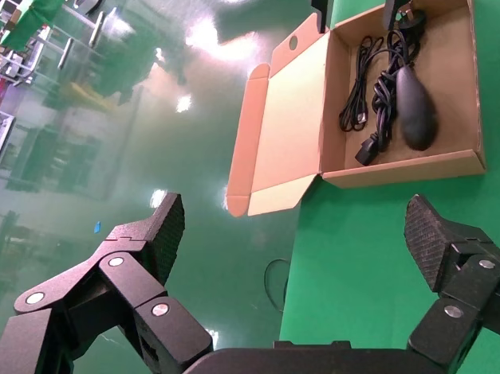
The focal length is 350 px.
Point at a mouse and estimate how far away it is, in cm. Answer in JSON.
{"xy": [417, 113], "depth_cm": 41.4}
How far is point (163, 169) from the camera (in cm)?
208.9
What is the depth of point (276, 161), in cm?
57.4
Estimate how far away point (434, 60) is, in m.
0.456
